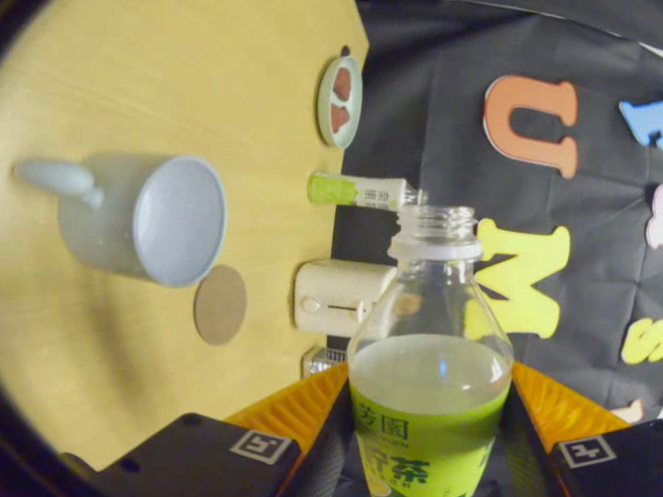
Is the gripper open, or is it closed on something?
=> The gripper is closed on an object.
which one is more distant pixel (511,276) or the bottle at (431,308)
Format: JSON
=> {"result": "pixel (511,276)"}
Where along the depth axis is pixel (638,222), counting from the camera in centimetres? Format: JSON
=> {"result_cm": 63.5}
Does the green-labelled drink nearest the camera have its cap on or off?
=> Its cap is off.
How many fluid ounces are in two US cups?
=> 16 fluid ounces
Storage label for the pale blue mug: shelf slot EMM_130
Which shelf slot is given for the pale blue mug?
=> The mug goes in shelf slot EMM_130.
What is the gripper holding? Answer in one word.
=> Bottle
